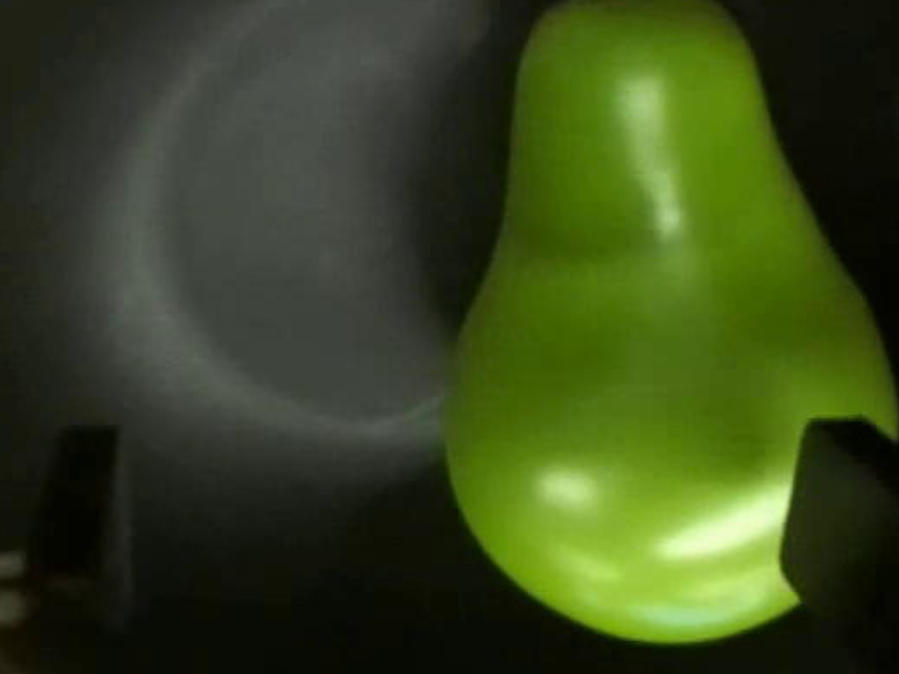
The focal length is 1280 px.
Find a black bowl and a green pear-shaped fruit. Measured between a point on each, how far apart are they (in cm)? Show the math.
Black bowl: at (150, 232), depth ≈ 20.7 cm
Green pear-shaped fruit: at (669, 337), depth ≈ 17.0 cm
Offset across the image ≈ 7.5 cm
Depth offset = 20.7 − 17.0 = 3.7 cm
Total distance = √(offset across the image² + depth offset²) = √(7.5² + 3.7²) = 8.4 cm
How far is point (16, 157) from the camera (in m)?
0.18
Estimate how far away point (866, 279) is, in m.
0.19
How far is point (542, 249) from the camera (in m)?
0.18
